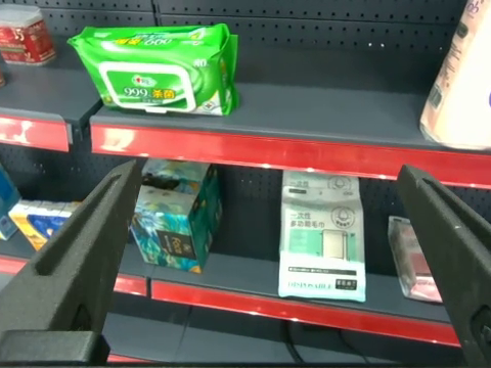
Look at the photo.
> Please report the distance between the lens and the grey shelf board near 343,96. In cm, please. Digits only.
48.4
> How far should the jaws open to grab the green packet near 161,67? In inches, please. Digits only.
4.0
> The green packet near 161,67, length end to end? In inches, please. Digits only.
6.9
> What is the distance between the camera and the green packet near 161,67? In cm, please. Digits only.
38.1
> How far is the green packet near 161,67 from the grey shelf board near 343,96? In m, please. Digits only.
0.257
